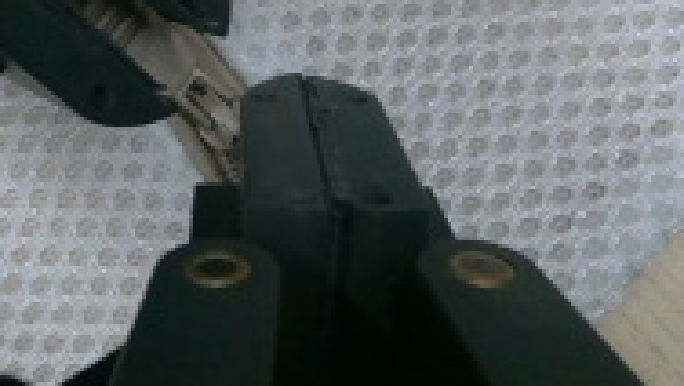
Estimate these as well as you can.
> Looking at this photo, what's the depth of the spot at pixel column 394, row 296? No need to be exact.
About 0.07 m from the camera.
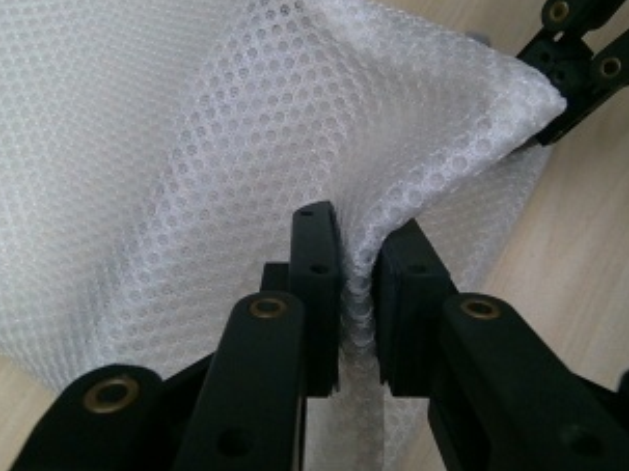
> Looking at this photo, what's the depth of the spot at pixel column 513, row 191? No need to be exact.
About 0.15 m from the camera.
